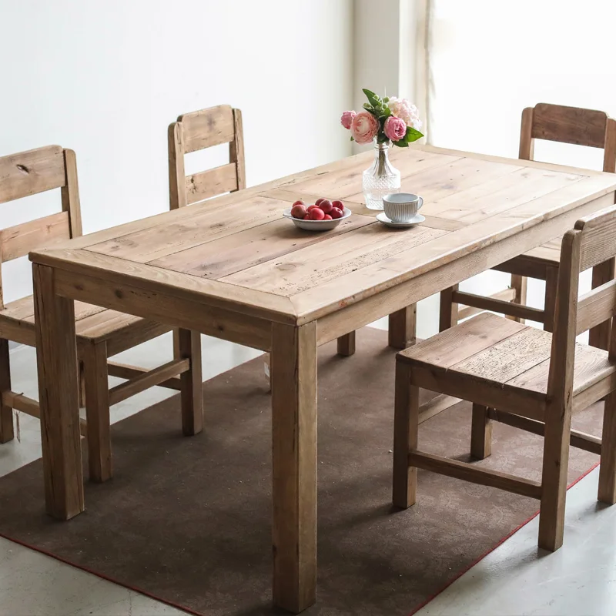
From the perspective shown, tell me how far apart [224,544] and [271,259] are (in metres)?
0.80

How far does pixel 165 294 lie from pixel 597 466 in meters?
1.57

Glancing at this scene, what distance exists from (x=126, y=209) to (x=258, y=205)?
1629 mm

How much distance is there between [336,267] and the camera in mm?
2734

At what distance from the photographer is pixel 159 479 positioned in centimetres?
329

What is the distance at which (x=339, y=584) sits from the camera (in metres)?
2.73

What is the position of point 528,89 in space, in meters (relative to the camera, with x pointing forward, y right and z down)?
(5.55, 1.17, -1.15)

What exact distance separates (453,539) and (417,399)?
0.40 metres

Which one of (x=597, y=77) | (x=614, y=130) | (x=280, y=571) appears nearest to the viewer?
(x=280, y=571)

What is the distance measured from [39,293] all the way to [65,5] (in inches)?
75.1

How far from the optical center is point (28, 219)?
4367 mm

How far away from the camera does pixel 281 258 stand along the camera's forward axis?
2.82 meters

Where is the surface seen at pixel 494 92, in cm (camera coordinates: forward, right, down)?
(566, 101, -116)

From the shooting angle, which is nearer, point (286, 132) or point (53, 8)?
point (53, 8)

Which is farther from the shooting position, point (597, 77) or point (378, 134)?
point (597, 77)

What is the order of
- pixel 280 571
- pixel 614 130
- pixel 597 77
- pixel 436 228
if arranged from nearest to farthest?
1. pixel 280 571
2. pixel 436 228
3. pixel 614 130
4. pixel 597 77

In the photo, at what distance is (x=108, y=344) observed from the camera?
3170mm

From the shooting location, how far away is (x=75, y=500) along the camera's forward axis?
306 cm

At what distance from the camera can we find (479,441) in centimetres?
337

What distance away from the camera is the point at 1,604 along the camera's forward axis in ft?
8.73

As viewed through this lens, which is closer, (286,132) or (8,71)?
(8,71)

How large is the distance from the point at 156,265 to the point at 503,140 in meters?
3.39

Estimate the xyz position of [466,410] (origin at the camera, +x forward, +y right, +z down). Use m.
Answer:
(3.77, 0.57, 0.37)
